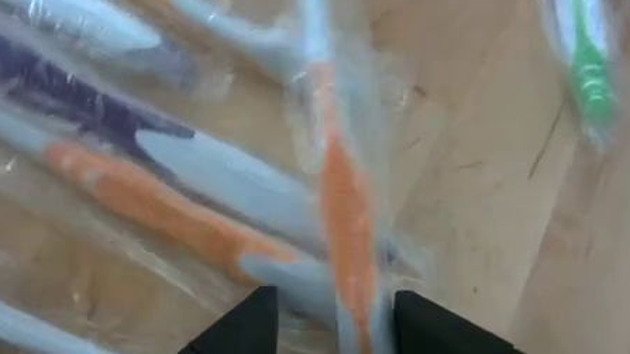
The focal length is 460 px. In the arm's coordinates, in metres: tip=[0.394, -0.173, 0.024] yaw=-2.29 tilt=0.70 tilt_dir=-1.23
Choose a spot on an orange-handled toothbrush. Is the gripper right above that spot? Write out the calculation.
Orange-handled toothbrush: pixel (348, 232)
Spot straight below the gripper: (336, 308)
Gap right in the picture ≈ 0.003 m
Gap up in the picture ≈ 0.018 m
Picture right, in the arm's axes = (cos(yaw), sin(yaw)) = (cos(-2.29), sin(-2.29)) = (-0.659, -0.752)
Picture up, in the arm's axes = (-sin(yaw), cos(yaw)) = (0.752, -0.659)
Move = gap right × picture right + gap up × picture up = 0.003 × (-0.659, -0.752) + 0.018 × (0.752, -0.659) = (0.012, -0.014) m
Goal = tip + move = (0.394, -0.173) + (0.012, -0.014) = (0.406, -0.187) m
Distance to move = √(0.012² + (-0.014)²) = 0.018 m
Lined up (within 0.02 m)? 0.018 < 0.02, so yes
